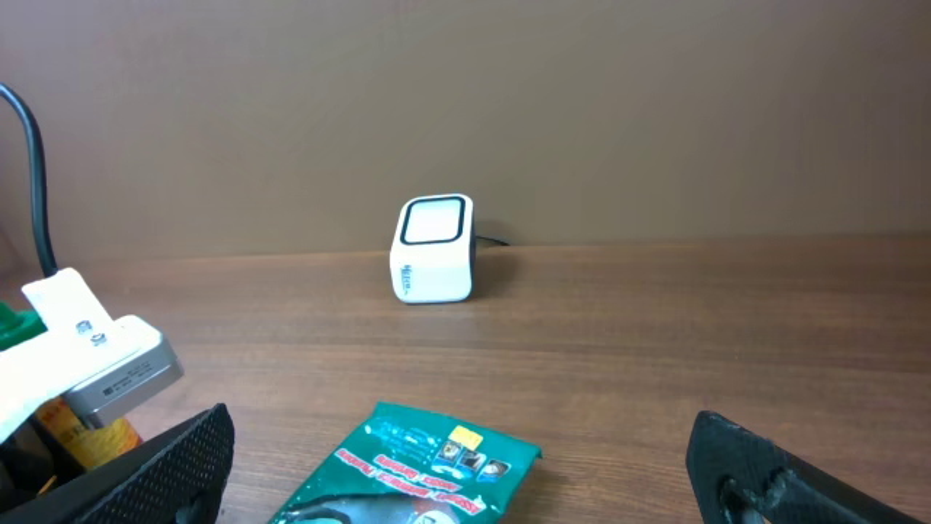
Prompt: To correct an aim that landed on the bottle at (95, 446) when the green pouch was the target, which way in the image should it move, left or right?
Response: right

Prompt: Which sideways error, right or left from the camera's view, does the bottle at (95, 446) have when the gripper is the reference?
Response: left

